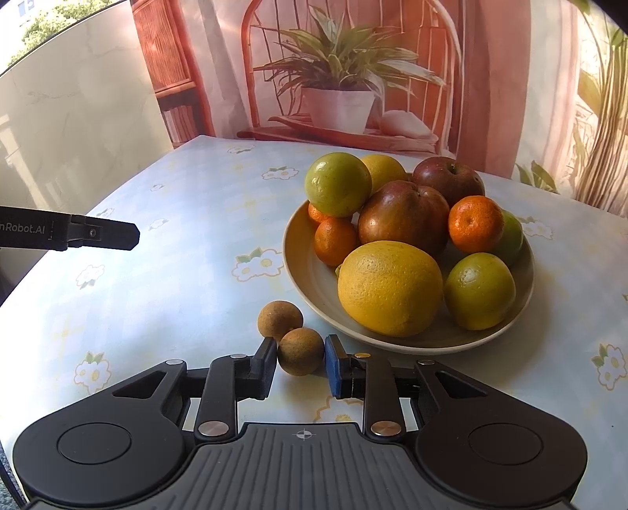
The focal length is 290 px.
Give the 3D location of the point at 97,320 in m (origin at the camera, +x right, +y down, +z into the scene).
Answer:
(-0.196, 0.046, 0.233)

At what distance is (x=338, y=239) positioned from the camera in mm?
214

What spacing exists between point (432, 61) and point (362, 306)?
436 mm

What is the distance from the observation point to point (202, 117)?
0.639m

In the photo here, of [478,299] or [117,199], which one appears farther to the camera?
[117,199]

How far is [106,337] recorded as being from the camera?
0.217 meters

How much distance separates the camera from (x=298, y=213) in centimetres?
25.0

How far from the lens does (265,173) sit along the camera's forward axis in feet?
1.247

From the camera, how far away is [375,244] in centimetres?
16.9

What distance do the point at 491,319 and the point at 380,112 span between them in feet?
1.425

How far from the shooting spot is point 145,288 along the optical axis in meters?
0.255

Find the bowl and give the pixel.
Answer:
(298, 251)

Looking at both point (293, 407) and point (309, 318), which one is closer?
point (293, 407)

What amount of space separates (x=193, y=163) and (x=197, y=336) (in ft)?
1.184

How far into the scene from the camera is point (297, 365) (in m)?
0.133

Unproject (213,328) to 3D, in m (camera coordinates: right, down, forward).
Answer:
(-0.065, 0.042, 0.213)

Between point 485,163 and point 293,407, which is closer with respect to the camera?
point 293,407

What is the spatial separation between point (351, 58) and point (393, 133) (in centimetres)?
15.8
